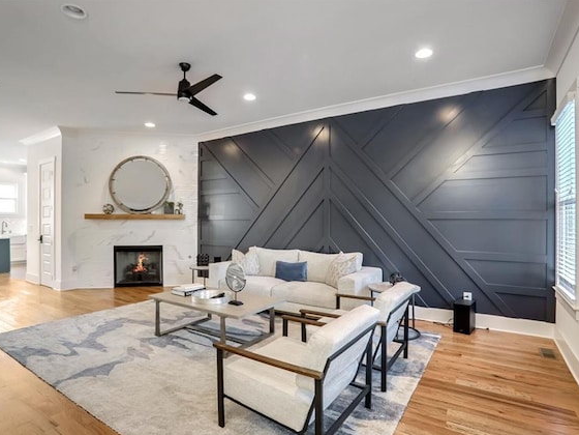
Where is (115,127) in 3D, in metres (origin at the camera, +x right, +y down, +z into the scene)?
(-3.37, -1.73, 6.27)

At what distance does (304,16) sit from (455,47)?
5.36 ft

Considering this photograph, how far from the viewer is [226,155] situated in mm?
6391

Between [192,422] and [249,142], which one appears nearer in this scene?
[192,422]

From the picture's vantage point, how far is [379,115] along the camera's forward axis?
4.68 meters

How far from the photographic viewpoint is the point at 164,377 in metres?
2.79

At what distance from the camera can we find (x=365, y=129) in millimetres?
4805

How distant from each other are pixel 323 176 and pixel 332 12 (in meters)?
2.71

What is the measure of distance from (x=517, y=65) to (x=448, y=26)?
1349 mm

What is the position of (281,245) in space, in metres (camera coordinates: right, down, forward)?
(-0.13, 0.50, 5.66)

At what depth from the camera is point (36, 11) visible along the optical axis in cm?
270

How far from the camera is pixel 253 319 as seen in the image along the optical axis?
4.50 meters

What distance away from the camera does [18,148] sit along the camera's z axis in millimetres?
7947

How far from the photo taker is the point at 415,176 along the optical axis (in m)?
4.42

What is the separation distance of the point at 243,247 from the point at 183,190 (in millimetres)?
1953

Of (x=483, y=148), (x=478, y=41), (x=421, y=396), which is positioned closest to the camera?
(x=421, y=396)

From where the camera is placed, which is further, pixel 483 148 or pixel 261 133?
pixel 261 133

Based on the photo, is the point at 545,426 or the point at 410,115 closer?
the point at 545,426

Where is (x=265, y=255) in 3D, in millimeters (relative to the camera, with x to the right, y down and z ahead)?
(-403, 629, 5374)

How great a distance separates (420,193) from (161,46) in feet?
11.6

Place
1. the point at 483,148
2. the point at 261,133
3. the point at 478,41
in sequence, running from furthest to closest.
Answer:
the point at 261,133
the point at 483,148
the point at 478,41

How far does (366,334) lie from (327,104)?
381cm

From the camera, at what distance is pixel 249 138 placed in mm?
6060
